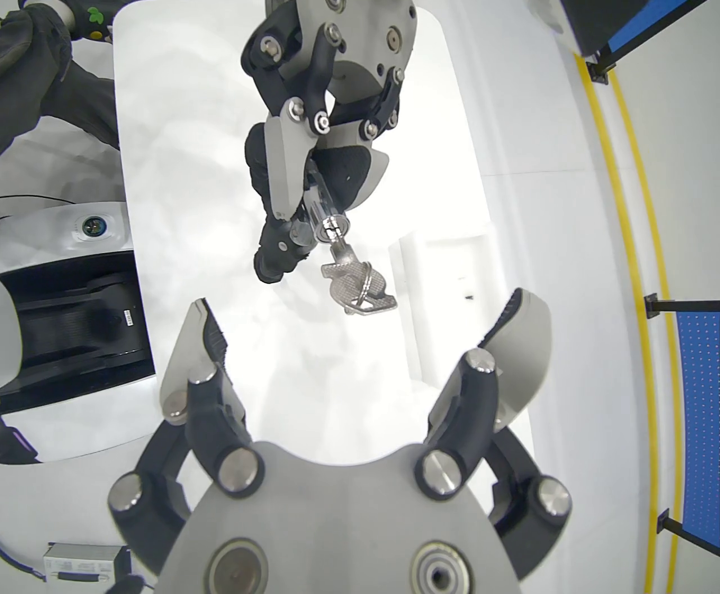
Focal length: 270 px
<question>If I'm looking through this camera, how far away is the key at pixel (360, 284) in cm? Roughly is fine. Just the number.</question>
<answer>11</answer>
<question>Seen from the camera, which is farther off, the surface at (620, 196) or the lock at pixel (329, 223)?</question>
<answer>surface at (620, 196)</answer>
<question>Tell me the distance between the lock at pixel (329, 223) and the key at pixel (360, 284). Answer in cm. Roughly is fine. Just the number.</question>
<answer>4</answer>
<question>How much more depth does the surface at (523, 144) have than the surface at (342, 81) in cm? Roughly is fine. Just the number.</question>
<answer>116</answer>
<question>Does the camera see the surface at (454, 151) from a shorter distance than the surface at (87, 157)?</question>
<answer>yes</answer>
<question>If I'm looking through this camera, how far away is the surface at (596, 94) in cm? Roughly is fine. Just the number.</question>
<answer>148</answer>
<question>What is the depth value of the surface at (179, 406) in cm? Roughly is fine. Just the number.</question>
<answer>8</answer>
